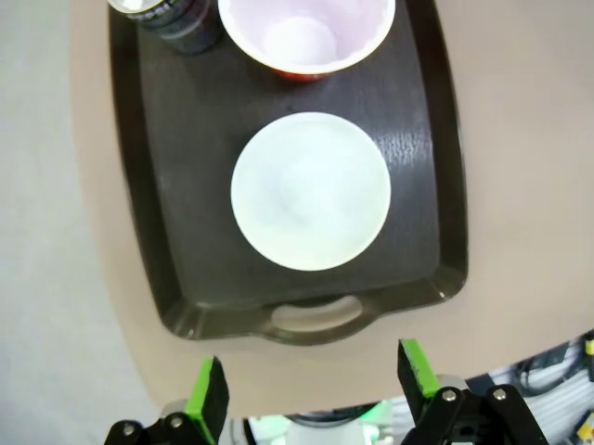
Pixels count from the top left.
**does the cup at (306, 37) sit closer to the lens than the can at (172, 17) does**
Nope.

**From this vantage point, how far off is the surface at (454, 160) (inches)?**
10.3

**Give the depth of the surface at (206, 431) relative to the camera. (in inches)**
3.6

**how far is the can at (172, 17) from the cup at (306, 37) in real life
(in inches)**
4.9

**depth from camera for the surface at (568, 171)
(in inches)**
11.2

**What's the as-the-crow-flies distance from the surface at (568, 171) to the surface at (509, 36) (inches)?**
6.4

**The surface at (213, 137) and the surface at (206, 431): distance (inches)?**
9.2

**What's the z-distance of the surface at (213, 137) from the camera (inches)?**
10.8

